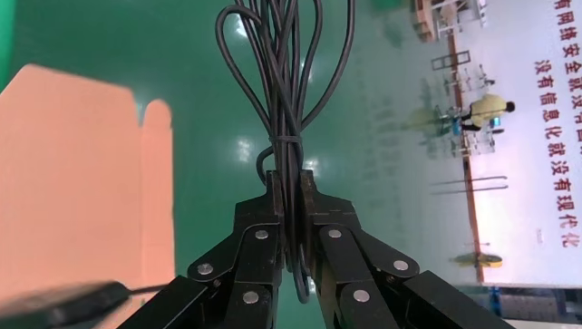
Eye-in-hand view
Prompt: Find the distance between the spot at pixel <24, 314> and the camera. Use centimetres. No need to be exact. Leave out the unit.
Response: 38

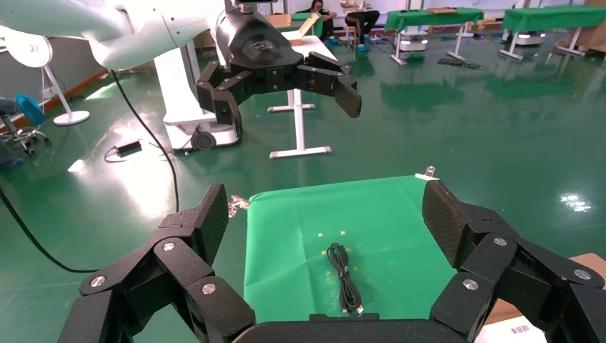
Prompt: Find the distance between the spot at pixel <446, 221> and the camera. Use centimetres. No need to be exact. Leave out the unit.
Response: 13

